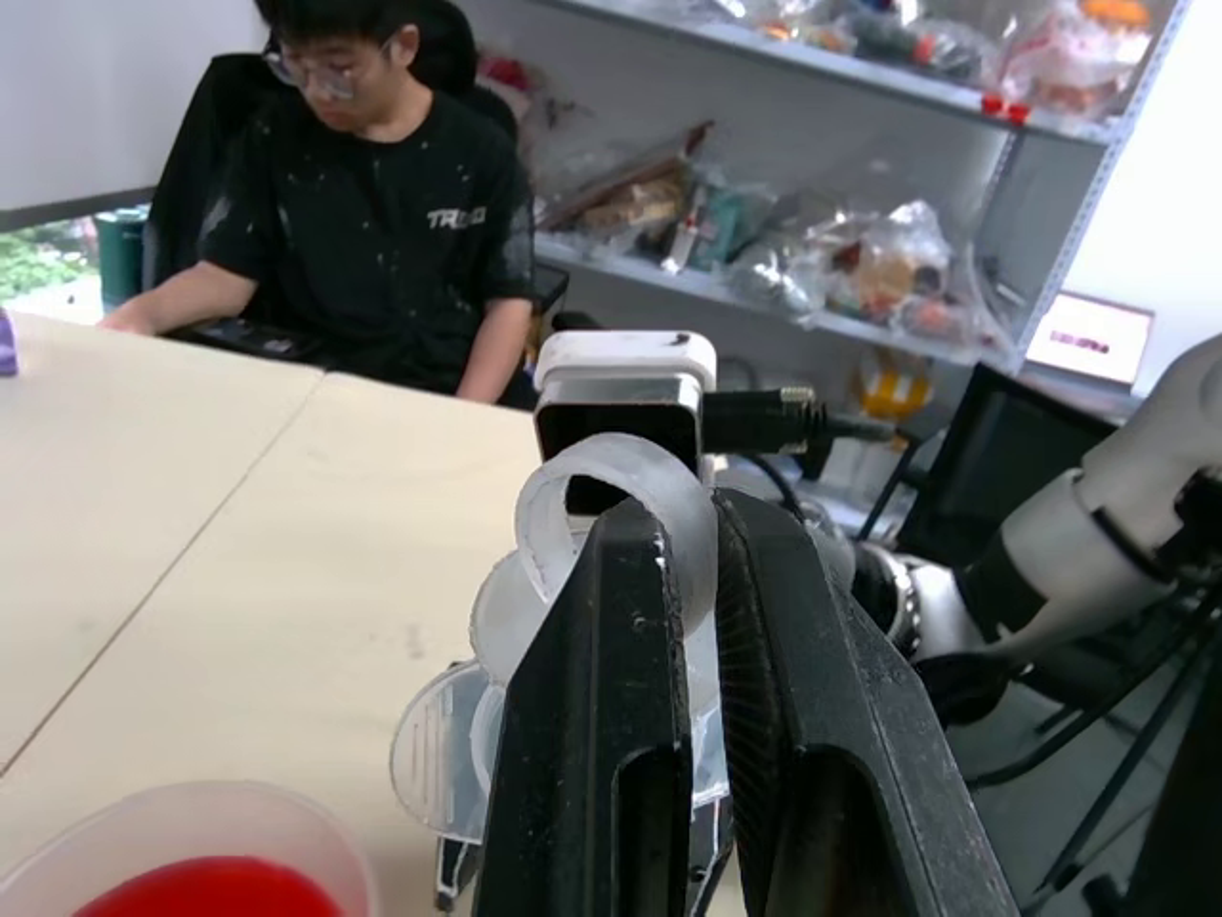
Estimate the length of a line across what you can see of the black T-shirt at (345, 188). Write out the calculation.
Real size ≈ 39.5 cm
Edges: (259, 118), (486, 304)
Size in pixels = √((486 - 259)² + (304 - 118)²) = 293 px
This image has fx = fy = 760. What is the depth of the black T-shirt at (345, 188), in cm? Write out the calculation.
Depth = focal length · real size / size in pixels = 760 · 39.5 / 293 = 102.5 cm
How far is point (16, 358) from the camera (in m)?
0.552
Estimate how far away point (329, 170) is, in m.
1.024
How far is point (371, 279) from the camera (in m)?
1.054
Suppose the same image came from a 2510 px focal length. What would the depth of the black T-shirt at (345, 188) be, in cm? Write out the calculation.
Depth = focal length · real size / size in pixels = 2510 · 39.5 / 293 = 338.4 cm
